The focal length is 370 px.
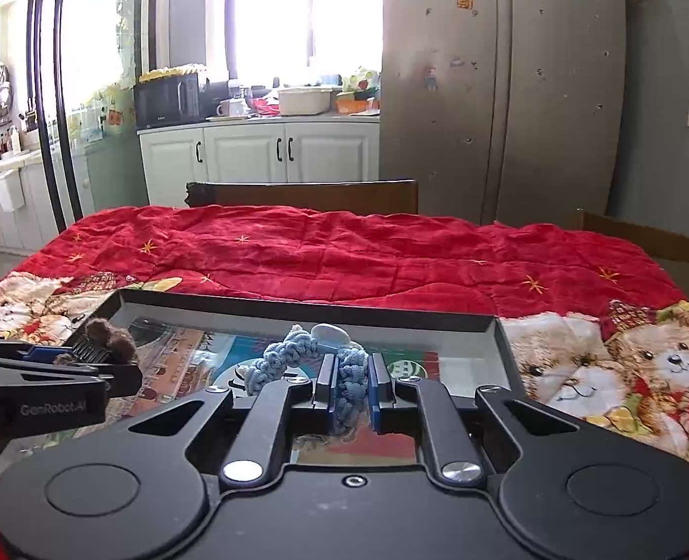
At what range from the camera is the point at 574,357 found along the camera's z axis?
0.26 meters

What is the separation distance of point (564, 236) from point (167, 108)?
1953 mm

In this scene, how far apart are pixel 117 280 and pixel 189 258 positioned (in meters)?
0.09

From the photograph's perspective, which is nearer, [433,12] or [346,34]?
[433,12]

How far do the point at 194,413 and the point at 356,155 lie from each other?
165.4cm

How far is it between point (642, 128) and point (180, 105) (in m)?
2.08

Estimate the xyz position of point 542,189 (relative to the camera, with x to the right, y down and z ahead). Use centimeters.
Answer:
(71.6, -32.8, 118.5)

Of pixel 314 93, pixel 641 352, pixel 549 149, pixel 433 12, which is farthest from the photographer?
pixel 314 93

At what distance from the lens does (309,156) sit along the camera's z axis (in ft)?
5.45

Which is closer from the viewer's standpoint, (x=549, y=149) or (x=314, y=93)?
(x=549, y=149)

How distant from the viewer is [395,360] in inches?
10.37

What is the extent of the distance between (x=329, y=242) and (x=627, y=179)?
128.5 cm

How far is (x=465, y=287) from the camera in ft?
1.19

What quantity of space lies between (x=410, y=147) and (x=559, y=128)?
55.3 centimetres

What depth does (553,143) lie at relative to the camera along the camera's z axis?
3.617 feet

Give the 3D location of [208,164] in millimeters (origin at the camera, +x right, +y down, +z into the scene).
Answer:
(-707, -592, 1767)

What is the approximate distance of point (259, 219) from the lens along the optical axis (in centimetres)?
50.0

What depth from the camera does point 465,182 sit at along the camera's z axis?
124.4 centimetres

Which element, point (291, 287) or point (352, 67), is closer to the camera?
point (291, 287)

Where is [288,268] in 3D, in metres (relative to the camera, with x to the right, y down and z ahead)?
(-0.060, -0.012, 0.396)

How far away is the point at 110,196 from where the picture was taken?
5.943 ft

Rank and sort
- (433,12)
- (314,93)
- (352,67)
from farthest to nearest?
(352,67) → (314,93) → (433,12)

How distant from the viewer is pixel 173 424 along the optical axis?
0.07 meters
